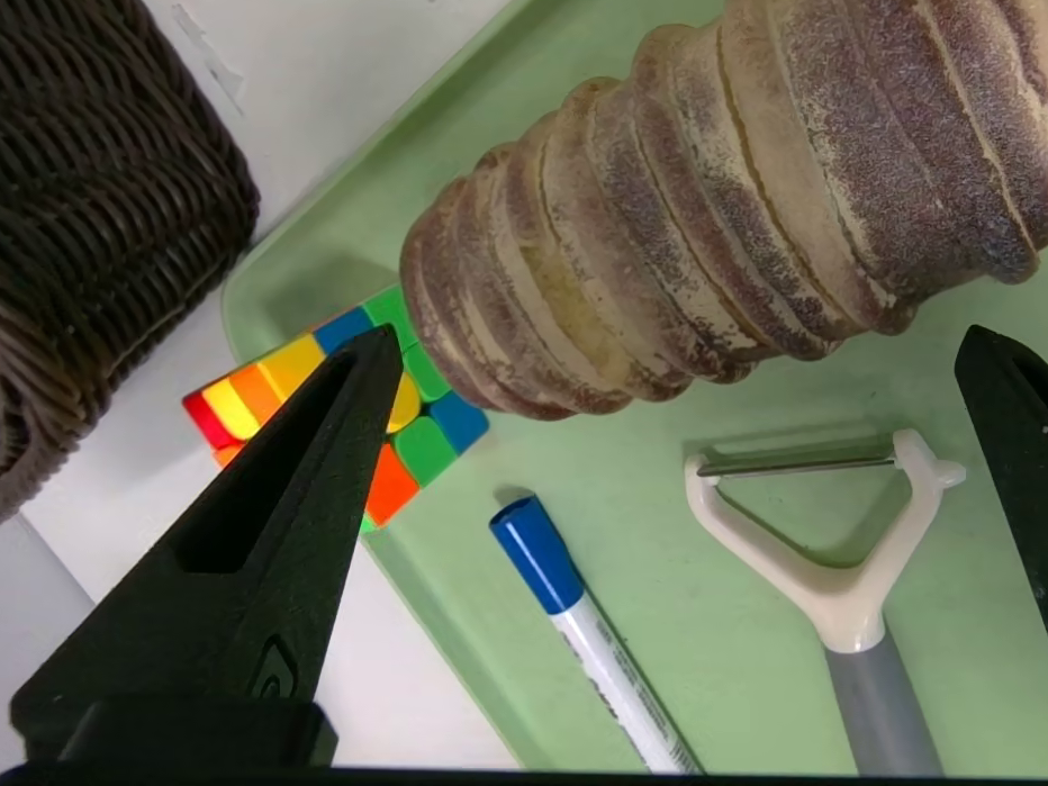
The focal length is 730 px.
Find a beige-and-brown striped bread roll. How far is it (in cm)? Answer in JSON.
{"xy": [762, 189], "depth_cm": 11.6}
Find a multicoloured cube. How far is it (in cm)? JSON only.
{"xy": [426, 426], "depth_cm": 21.9}
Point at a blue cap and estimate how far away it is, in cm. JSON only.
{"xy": [538, 556], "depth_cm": 24.1}
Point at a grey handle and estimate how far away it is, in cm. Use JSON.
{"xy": [887, 712], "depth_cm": 19.4}
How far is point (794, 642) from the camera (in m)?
0.219
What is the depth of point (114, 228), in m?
0.195
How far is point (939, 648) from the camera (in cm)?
19.4
